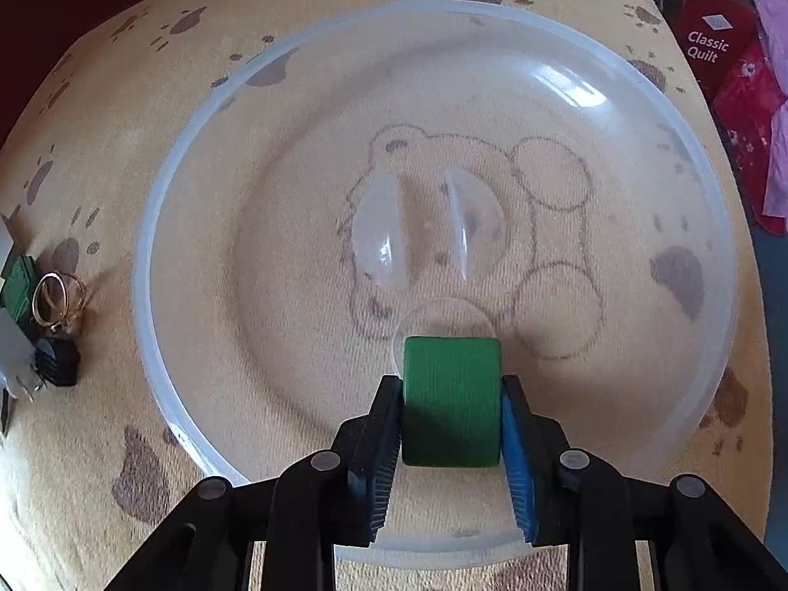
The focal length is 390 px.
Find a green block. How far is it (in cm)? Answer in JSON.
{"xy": [449, 376], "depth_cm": 11.2}
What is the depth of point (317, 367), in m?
0.134
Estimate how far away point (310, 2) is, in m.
0.218
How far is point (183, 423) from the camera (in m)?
0.123
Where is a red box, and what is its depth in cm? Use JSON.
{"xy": [711, 22], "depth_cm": 73.0}
